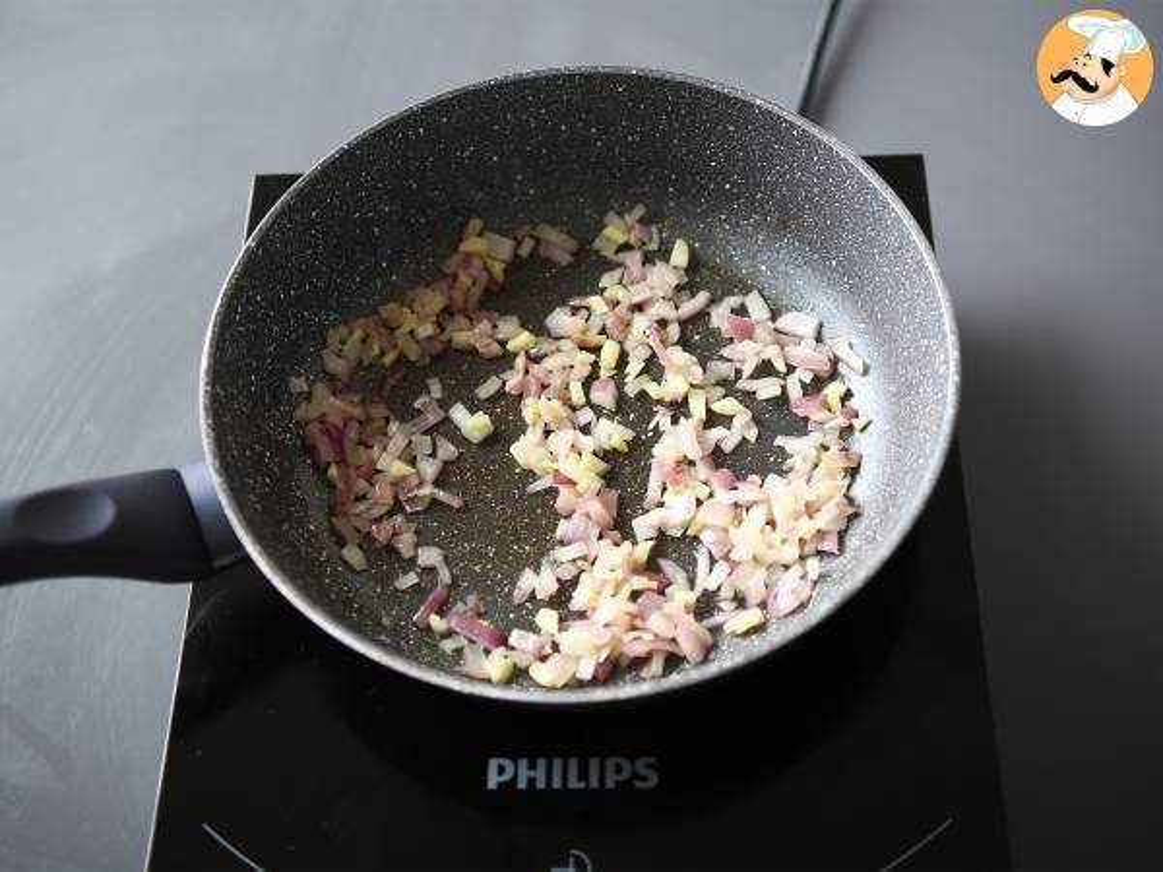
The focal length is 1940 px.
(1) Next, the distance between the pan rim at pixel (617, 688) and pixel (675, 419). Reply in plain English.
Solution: They're about 15.0 cm apart.
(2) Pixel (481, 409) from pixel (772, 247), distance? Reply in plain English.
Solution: About 13.9 cm.
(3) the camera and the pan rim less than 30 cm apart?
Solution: No
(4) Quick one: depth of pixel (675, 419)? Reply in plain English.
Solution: That's 76.9 cm.
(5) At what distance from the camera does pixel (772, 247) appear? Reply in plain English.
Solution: Roughly 80.2 cm.
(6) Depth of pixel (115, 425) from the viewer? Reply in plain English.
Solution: 79.6 cm.
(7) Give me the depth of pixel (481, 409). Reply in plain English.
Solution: Pixel (481, 409) sits about 77.9 cm away.
